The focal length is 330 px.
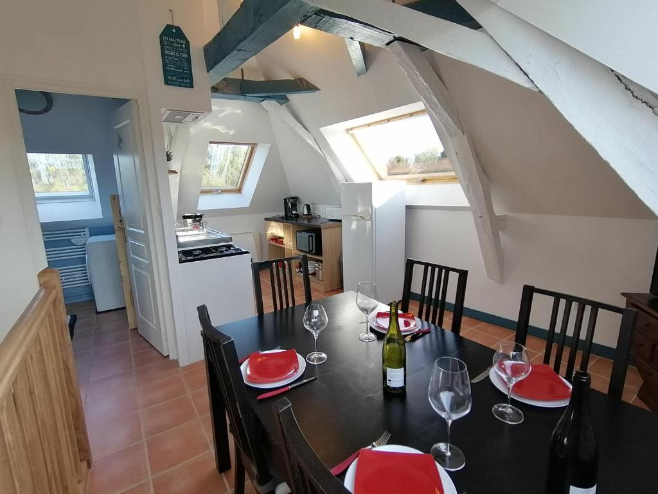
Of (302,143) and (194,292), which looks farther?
(302,143)

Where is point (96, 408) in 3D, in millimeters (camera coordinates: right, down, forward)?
(-1546, 1069, 2205)

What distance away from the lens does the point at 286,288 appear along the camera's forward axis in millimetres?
2068

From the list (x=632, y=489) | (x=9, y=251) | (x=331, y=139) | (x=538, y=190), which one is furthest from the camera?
(x=331, y=139)

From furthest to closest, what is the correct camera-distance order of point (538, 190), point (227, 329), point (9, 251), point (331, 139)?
point (331, 139)
point (538, 190)
point (9, 251)
point (227, 329)

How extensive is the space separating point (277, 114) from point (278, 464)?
3.88 metres

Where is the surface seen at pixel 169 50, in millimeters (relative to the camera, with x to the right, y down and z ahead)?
(-1149, -1413, 2391)

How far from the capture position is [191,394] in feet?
7.57

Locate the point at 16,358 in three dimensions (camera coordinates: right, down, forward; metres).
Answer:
(-0.80, 0.28, 0.85)

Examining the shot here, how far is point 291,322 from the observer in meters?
1.67

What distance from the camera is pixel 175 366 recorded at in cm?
267

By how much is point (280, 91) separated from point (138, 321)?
2671mm

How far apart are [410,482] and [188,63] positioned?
285 cm

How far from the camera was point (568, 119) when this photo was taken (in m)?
1.29

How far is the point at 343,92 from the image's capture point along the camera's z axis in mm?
3162

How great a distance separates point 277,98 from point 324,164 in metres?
1.03

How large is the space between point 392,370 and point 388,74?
2.42m

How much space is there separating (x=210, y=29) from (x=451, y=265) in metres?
3.30

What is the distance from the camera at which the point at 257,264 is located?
186 cm

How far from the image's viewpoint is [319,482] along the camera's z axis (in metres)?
0.52

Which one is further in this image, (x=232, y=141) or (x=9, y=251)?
(x=232, y=141)

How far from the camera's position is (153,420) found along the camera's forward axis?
2.07m

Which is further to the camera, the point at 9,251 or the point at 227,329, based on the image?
the point at 9,251
